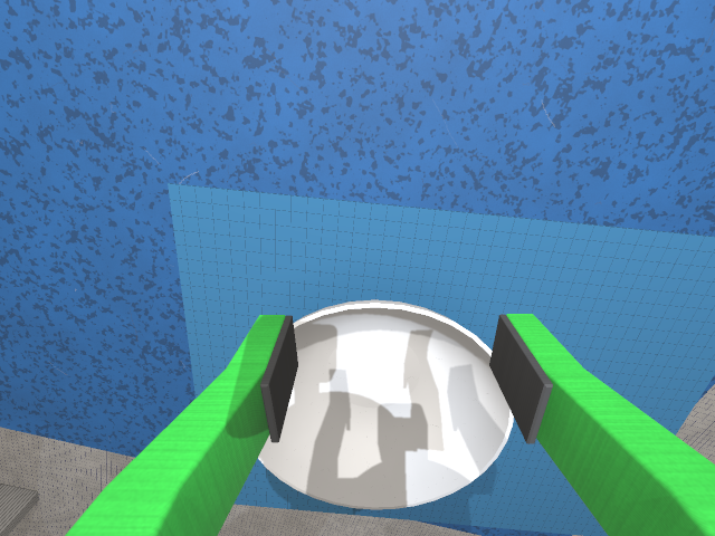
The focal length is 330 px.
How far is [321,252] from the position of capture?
24.6 cm

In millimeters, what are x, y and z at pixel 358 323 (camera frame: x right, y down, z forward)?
(0, 43, 262)

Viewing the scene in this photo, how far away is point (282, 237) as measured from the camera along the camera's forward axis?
0.796ft

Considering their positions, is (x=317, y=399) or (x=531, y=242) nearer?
(x=531, y=242)

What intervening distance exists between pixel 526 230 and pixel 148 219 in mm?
271

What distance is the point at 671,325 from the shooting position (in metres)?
0.261

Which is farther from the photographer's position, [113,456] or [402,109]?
[113,456]

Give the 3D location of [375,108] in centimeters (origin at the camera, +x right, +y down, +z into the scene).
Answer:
(1.2, -9.9, 20.8)

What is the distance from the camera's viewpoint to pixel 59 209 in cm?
24.0

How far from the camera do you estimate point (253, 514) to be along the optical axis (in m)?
1.382

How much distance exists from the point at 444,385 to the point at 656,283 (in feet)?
0.577

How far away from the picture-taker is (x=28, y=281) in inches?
10.41

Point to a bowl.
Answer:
[388, 408]

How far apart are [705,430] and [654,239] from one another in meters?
1.436

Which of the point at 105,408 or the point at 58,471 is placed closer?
the point at 105,408

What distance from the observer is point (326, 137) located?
21.6 centimetres

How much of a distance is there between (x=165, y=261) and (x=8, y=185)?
0.115 meters

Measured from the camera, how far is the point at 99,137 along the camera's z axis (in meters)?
0.220
